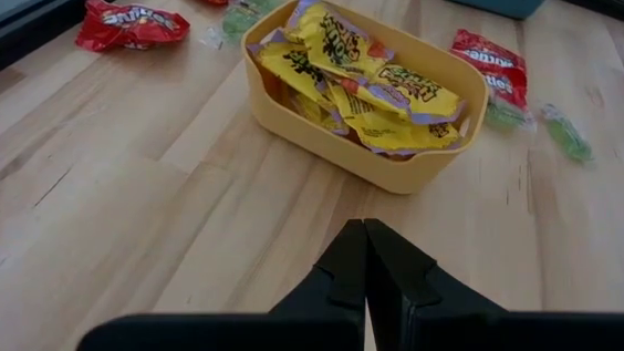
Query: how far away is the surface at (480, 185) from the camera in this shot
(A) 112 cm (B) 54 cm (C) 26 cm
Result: (C) 26 cm
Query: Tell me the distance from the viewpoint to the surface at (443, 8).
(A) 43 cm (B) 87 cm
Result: (A) 43 cm
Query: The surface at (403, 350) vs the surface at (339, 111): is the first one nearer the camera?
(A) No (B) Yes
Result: (B) Yes
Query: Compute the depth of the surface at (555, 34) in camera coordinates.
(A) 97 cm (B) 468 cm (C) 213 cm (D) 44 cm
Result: (D) 44 cm
